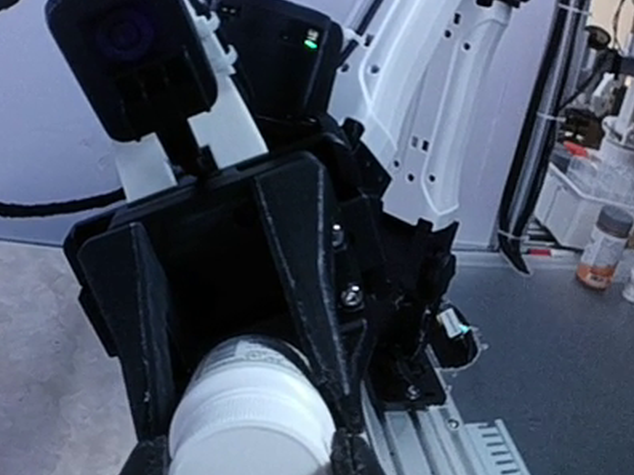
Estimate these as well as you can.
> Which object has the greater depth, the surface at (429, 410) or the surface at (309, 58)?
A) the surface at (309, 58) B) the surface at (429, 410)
B
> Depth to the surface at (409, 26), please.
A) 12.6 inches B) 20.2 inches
A
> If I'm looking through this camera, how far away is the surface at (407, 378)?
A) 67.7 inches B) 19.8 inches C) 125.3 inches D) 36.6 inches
B
